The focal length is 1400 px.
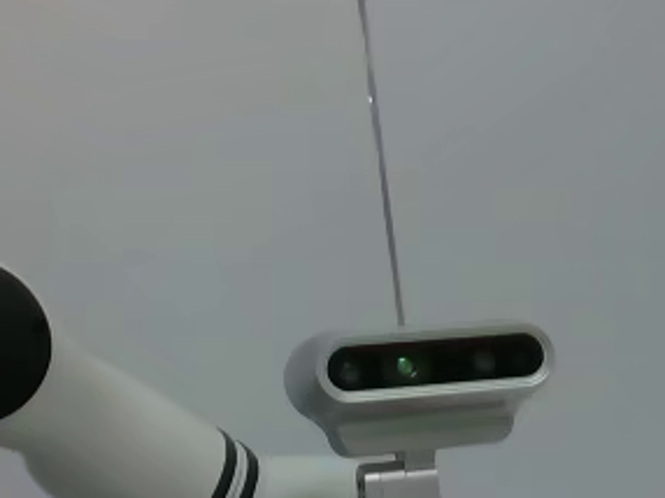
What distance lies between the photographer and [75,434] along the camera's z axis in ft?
1.86

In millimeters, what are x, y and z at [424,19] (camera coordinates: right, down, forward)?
(62, -155, 956)

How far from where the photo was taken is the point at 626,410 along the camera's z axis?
0.95m

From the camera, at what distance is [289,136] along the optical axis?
936 millimetres

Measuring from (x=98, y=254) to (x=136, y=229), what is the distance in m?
0.03

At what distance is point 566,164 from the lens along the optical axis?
961mm

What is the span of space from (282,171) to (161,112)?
0.09 metres

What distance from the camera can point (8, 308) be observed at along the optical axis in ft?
1.76

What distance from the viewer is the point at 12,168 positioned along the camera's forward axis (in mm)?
911

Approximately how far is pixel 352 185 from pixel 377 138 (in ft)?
0.12

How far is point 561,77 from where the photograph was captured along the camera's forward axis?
0.97 m

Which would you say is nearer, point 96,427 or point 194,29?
point 96,427

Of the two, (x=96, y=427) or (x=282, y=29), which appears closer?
(x=96, y=427)

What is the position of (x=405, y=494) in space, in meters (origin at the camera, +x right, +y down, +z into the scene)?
(0.031, 0.105, 0.599)

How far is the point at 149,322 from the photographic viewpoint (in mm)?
913

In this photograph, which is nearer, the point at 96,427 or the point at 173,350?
the point at 96,427

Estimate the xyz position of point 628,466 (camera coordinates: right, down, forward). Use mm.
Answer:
(203, 149, 947)

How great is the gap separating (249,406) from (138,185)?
0.16 m

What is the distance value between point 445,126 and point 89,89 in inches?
9.19

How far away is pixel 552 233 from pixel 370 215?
0.415 feet

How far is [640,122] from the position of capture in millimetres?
971
